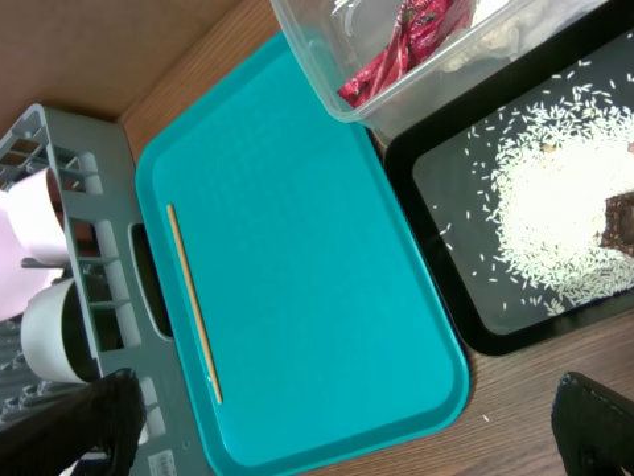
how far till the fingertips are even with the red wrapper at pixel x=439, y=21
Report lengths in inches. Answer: ~11.2 inches
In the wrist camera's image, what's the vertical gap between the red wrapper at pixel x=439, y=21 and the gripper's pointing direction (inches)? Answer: up: 3.3 inches
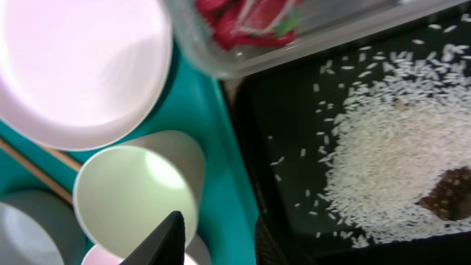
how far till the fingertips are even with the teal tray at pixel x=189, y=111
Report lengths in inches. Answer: ~5.4 inches
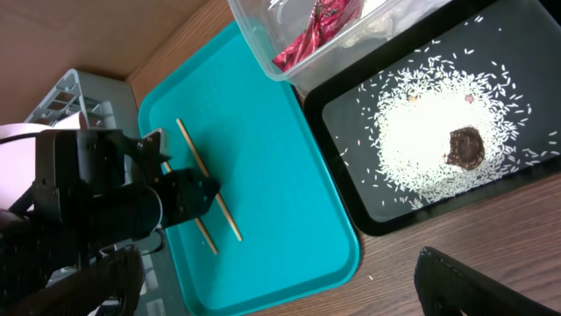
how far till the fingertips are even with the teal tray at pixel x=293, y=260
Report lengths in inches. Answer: ~8.7 inches
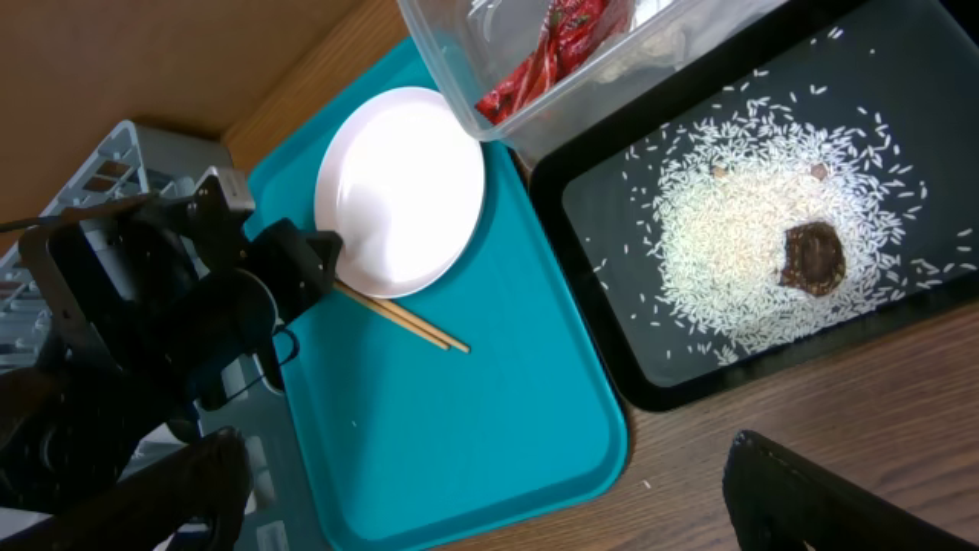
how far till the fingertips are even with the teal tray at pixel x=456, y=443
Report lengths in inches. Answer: ~9.5 inches
